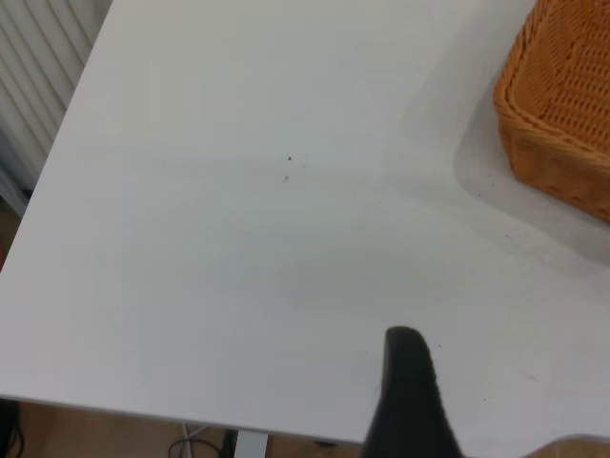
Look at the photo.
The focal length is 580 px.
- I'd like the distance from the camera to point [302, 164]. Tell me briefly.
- That's 50.5 cm.
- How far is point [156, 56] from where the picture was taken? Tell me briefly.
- Point [156, 56] sits about 56.3 cm away.
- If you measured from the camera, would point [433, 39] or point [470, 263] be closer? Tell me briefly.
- Closer: point [470, 263]
